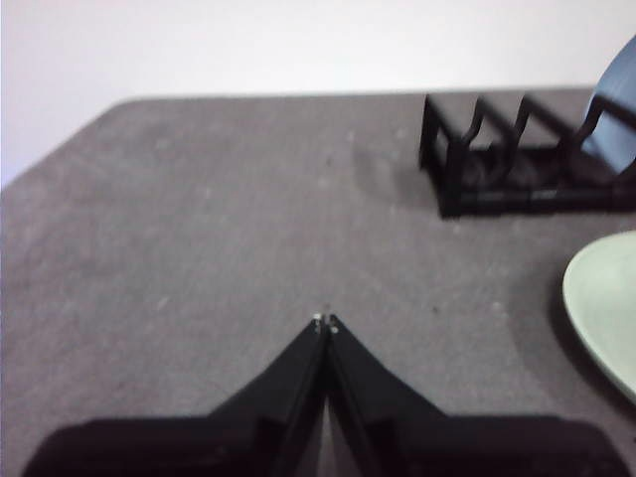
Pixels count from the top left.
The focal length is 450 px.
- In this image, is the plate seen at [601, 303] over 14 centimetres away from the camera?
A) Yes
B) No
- A
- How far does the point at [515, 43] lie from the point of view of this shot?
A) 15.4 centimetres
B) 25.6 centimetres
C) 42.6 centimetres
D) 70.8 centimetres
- D
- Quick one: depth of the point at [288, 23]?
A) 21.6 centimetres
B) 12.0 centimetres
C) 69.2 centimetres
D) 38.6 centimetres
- C
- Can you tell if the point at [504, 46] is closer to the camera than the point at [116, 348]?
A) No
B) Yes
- A
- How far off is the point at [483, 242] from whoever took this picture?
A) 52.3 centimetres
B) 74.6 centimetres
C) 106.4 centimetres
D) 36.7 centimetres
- D
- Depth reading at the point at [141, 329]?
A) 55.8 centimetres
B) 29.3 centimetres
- B
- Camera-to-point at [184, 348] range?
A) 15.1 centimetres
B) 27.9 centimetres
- B
